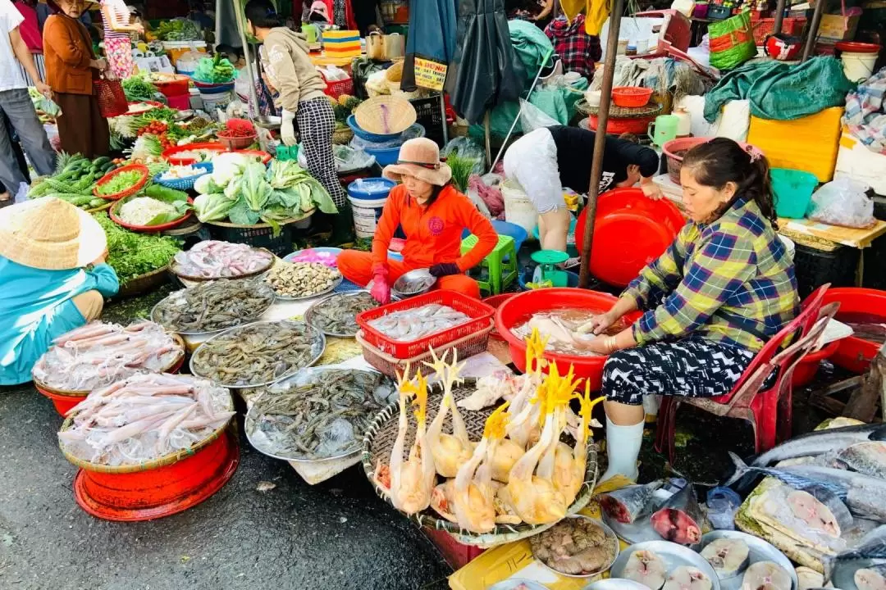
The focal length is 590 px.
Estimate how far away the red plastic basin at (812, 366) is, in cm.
352.9
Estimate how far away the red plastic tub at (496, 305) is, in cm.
423.4
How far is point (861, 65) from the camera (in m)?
4.754
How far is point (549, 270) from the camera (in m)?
4.641
